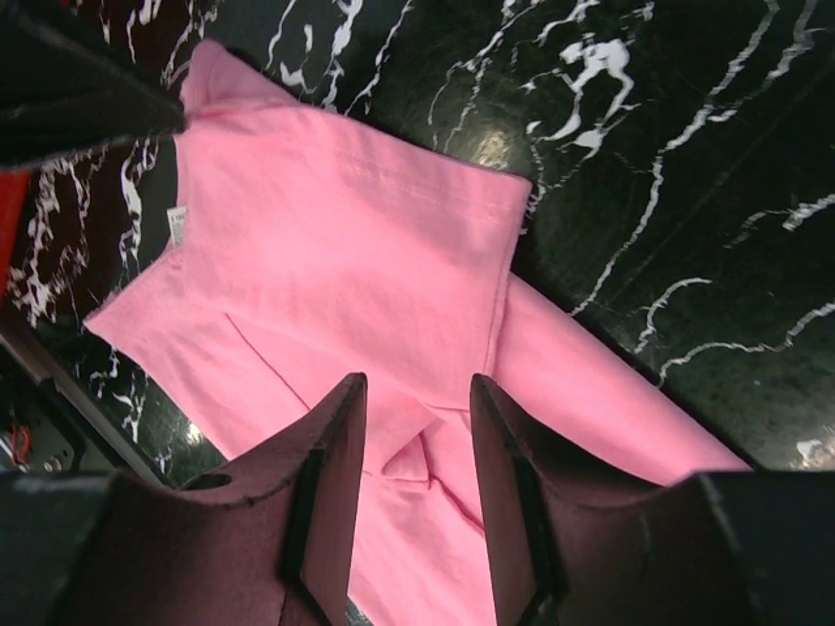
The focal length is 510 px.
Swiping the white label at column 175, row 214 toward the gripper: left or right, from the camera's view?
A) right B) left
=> A
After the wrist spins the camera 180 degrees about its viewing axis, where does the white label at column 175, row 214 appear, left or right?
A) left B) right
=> B
